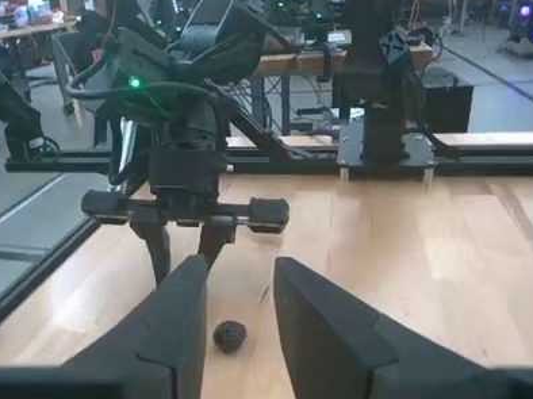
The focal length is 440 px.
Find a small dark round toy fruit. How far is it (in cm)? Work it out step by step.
Pixel: (229, 333)
Opposite edges: (217, 347), (241, 323)
Apparent size = √((241 - 217)² + (347 - 323)²) = 34 px
Actual size ≈ 2.6 cm
Distance from the camera = focal length × actual size / apparent size = 440 × 2.6 / 34 = 33.6 cm
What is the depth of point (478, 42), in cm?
517.4
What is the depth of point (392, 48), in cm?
53.3
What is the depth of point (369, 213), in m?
0.518
